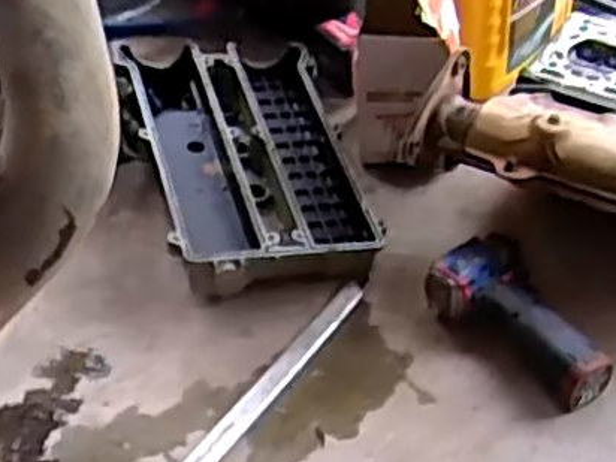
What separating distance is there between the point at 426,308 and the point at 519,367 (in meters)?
0.119

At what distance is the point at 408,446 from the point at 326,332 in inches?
6.12

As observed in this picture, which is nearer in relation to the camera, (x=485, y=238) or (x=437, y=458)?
(x=437, y=458)

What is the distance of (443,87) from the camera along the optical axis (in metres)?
0.966

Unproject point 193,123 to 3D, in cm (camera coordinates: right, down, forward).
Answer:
(-12.2, -11.6, 112.0)

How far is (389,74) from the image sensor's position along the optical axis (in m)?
1.063

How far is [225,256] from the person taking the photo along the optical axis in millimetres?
924

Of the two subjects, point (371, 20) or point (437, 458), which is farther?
point (371, 20)

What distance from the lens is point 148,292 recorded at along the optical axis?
99.5 centimetres

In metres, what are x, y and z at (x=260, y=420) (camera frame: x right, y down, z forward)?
(-0.042, 0.171, 0.864)

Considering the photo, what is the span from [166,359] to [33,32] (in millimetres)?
766

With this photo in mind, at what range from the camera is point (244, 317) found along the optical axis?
96.2 cm

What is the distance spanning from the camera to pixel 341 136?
111.3cm

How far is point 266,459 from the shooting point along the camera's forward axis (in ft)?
2.735

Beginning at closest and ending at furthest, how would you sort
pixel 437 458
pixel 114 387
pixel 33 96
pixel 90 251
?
pixel 33 96 < pixel 437 458 < pixel 114 387 < pixel 90 251

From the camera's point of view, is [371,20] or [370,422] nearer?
[370,422]

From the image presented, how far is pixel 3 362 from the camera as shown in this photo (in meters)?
0.940

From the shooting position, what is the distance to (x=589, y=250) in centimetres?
103.1

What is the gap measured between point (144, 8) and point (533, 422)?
0.805 m

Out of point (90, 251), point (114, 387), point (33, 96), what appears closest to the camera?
point (33, 96)

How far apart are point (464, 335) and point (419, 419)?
10.8 centimetres

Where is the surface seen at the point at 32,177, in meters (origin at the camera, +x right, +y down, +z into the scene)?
(-0.047, -0.009, 0.180)

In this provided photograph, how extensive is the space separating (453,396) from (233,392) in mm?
203
